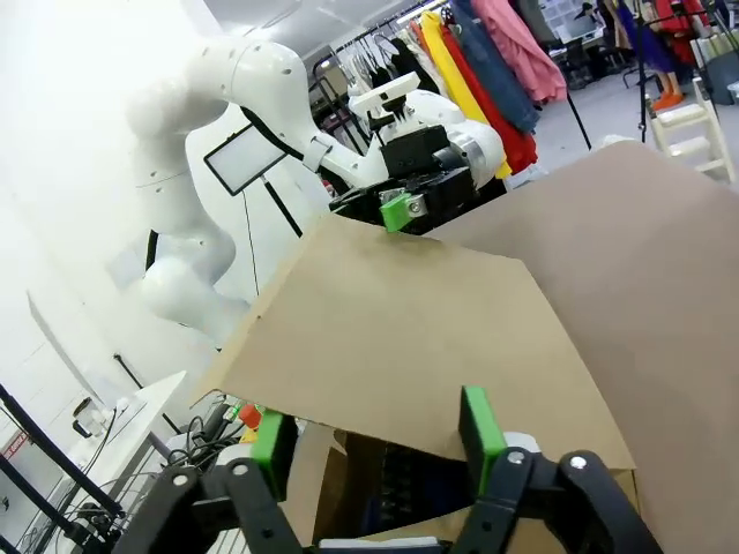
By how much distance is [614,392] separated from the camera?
28.0 centimetres

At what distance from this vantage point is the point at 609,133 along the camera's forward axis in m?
3.208

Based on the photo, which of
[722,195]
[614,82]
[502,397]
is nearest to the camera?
[502,397]

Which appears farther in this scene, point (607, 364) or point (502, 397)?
point (607, 364)

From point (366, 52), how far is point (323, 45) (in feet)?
14.866

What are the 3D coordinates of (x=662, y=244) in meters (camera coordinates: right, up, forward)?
(0.321, 0.046, 0.380)

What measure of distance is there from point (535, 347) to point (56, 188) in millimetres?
2124

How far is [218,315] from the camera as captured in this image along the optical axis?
2.527ft

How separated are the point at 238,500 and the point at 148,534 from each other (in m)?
0.024

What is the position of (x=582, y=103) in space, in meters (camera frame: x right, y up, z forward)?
(2.782, 2.397, 4.632)

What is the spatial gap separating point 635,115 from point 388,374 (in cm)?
426.5

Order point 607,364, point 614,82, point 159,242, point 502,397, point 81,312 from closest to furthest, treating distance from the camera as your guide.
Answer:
point 502,397 < point 607,364 < point 159,242 < point 81,312 < point 614,82

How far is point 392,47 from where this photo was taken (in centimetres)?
168.4

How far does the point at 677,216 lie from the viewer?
399 millimetres

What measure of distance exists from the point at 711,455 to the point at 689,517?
0.045 metres

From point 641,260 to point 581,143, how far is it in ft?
11.904

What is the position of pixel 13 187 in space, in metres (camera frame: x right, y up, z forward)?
(-1.753, 0.486, 1.477)

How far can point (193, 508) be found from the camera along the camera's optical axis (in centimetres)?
8.7

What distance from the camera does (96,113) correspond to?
58.48 inches

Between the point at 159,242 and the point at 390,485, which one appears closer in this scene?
the point at 390,485

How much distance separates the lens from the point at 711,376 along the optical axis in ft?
0.745

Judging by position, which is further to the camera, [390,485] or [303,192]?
[303,192]

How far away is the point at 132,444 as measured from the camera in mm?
902
